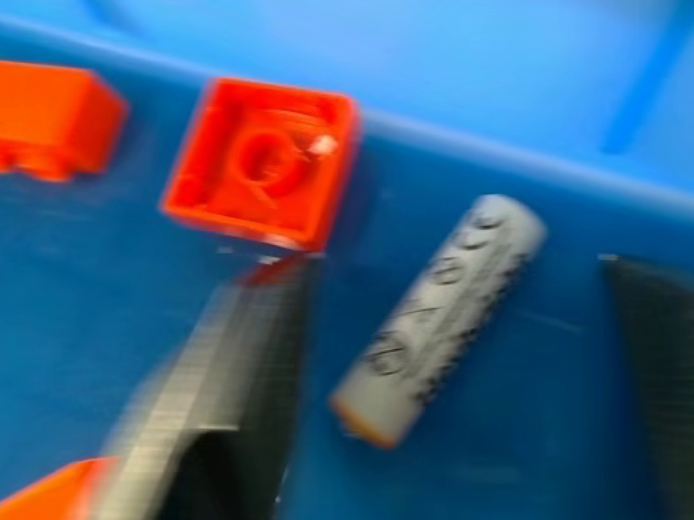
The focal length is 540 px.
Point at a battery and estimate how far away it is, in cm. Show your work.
Position in the image: (451, 300)
Edges: (355, 434), (521, 204)
Size in pixels = √((521 - 355)² + (434 - 204)²) = 284 px
True size ≈ 5.0 cm
Distance from the camera = focal length · true size / size in pixels = 540 · 5.0 / 284 = 9.5 cm
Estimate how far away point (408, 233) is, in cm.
10.8
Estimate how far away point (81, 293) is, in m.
0.12
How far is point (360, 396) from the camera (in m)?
0.09
